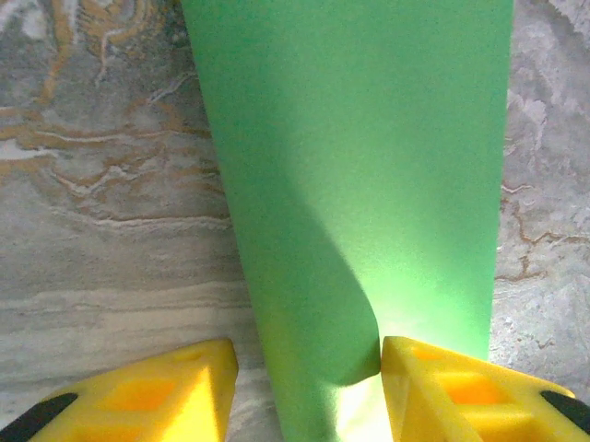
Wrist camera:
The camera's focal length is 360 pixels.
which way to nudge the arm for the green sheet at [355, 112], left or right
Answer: right
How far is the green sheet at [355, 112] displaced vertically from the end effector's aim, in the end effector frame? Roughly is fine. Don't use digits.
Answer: up by six centimetres
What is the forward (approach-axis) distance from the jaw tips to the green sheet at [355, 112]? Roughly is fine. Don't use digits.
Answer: two centimetres
